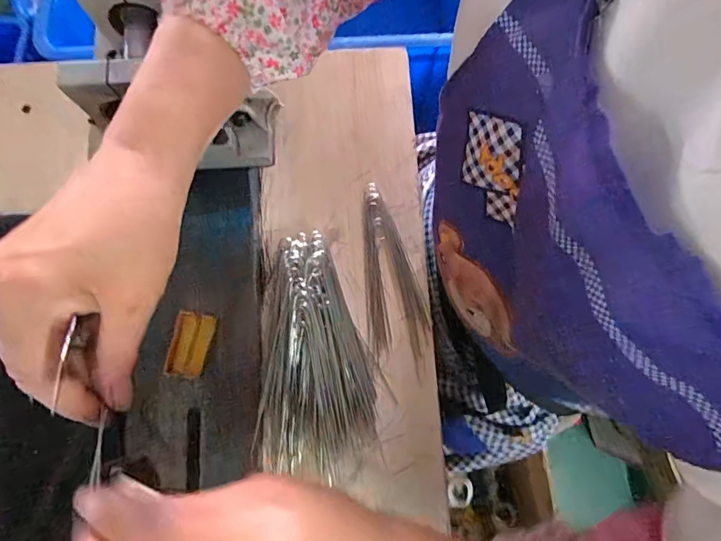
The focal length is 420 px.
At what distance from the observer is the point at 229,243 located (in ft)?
1.34

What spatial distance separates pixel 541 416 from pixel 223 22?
44.3cm

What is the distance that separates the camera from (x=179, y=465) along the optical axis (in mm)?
324

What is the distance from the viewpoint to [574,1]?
0.569ft

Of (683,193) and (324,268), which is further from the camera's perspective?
(324,268)

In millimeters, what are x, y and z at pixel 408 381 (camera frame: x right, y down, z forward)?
(45, 104, 399)

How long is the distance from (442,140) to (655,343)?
0.18m

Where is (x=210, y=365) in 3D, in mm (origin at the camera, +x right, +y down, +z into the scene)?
(-129, 81, 364)

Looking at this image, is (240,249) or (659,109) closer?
(659,109)

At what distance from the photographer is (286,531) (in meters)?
0.16

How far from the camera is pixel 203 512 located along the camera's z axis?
0.16m

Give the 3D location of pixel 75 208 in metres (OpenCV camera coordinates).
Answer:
(-0.124, -0.027, 0.185)

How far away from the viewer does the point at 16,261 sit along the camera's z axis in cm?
16.9

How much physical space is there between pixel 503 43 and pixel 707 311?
156 millimetres

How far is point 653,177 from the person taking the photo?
0.16 m

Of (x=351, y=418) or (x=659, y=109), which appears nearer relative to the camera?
(x=659, y=109)

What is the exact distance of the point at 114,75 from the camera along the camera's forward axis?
0.25 meters

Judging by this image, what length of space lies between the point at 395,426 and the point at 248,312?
17.2cm

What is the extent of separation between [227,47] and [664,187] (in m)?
0.21

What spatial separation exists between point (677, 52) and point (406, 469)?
1.151 feet

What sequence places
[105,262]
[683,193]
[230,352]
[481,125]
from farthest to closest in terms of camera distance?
[230,352] → [481,125] → [105,262] → [683,193]

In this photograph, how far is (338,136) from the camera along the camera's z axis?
441mm

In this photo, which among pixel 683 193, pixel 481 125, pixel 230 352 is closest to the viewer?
pixel 683 193
